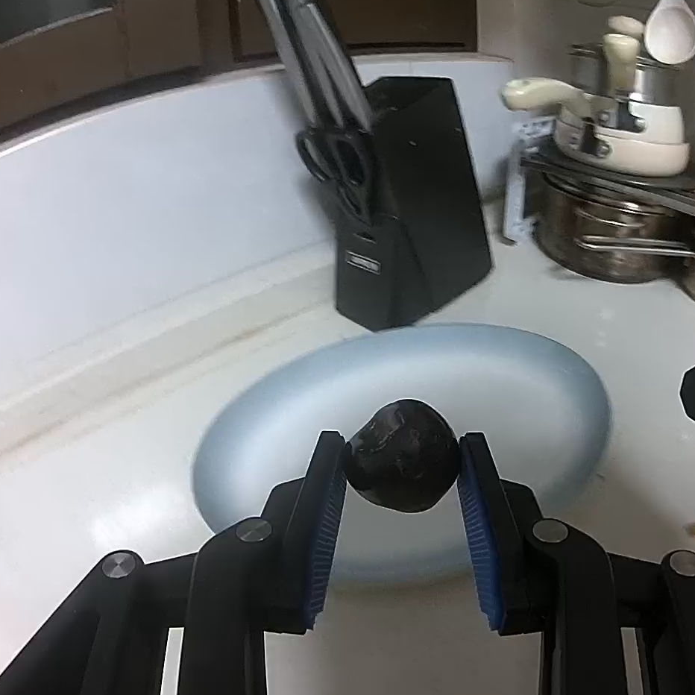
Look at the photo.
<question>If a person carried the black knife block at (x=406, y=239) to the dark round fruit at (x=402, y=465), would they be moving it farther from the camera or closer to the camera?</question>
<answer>closer</answer>
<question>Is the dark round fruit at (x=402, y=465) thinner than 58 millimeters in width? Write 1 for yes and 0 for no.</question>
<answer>1</answer>
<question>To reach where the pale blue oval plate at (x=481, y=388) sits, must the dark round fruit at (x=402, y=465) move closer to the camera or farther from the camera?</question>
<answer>farther</answer>
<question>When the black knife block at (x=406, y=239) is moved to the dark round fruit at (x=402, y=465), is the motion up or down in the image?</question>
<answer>down</answer>
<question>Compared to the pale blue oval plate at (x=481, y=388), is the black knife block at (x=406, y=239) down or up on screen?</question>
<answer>up</answer>
